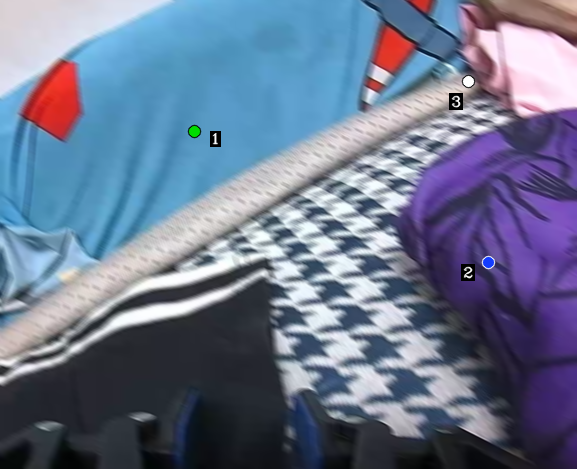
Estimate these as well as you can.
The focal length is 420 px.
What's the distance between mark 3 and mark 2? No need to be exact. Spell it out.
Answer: Eleven inches
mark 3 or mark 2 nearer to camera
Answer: Mark 2
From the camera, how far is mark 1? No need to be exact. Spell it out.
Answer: Twelve inches
